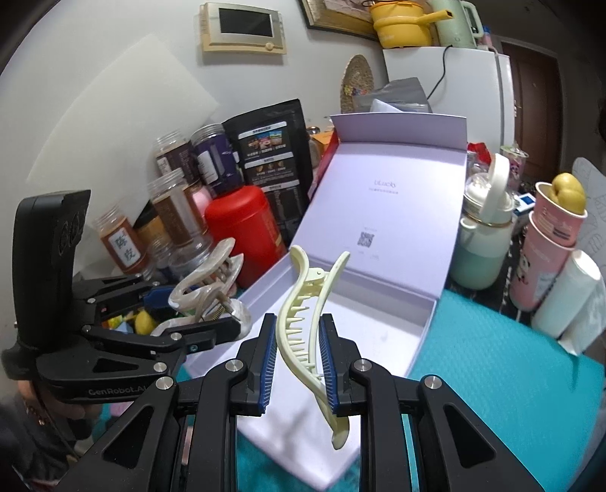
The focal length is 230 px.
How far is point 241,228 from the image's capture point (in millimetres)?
320

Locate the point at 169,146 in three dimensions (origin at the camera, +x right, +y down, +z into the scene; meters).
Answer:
(-0.208, -0.181, 0.304)

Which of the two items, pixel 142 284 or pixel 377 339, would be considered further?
pixel 377 339

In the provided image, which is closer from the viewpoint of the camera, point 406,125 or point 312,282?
point 312,282

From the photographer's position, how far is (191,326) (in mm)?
131

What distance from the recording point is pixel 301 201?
39.9cm

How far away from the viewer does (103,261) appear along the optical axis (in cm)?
35.8

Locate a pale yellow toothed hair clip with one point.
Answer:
[311, 307]

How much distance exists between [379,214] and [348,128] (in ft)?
0.563

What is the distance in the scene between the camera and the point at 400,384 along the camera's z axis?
69 mm

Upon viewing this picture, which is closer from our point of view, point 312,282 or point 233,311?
point 312,282

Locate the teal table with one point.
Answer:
(504,363)

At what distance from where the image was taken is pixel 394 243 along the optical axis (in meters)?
0.267

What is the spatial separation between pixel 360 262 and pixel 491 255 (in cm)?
18.3

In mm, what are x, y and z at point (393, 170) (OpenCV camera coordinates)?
(138, -128, 301)

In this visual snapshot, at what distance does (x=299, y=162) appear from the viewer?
0.363 meters

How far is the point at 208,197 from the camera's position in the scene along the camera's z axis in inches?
14.16

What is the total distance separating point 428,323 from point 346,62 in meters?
0.874

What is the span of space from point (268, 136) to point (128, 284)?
30.7 centimetres
